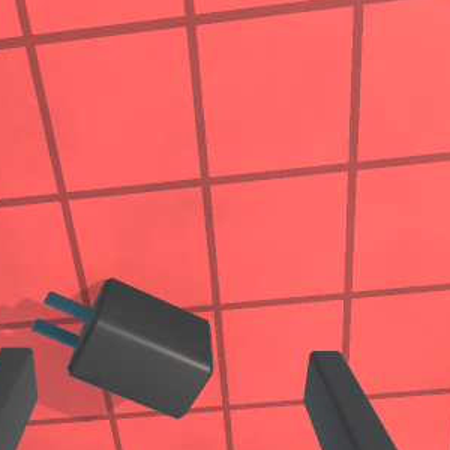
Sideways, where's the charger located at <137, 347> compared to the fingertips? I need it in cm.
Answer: It comes to 1.2 cm left.
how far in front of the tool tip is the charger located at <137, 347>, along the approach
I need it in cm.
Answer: 5.2 cm along the approach axis.
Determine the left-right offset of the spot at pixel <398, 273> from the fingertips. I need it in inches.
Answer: 3.5 in right.
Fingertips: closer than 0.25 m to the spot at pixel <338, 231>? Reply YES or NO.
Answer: YES
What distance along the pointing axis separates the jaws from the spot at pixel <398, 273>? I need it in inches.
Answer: That'd be 3.4 in.
